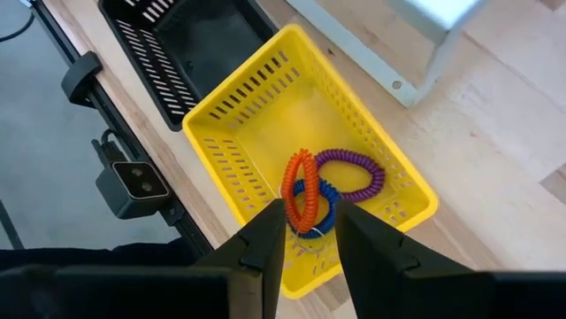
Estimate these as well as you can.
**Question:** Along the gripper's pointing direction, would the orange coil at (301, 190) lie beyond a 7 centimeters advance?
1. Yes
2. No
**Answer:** 1

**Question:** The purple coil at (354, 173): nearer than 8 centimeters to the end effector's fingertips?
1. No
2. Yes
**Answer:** 1

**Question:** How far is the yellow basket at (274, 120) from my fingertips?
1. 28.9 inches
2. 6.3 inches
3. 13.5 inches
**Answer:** 2

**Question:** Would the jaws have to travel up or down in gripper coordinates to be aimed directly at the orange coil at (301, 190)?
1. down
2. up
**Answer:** 1

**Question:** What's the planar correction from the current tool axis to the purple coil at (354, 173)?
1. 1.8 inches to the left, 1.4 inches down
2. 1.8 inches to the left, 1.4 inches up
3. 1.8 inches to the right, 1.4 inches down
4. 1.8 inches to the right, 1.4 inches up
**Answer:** 3

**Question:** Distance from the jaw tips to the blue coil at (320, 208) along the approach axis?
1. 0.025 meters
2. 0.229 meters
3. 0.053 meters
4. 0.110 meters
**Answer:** 4

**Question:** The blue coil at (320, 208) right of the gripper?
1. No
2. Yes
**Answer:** 2

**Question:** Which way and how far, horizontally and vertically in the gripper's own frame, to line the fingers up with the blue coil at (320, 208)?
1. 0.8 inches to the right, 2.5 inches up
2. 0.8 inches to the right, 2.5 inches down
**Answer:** 2

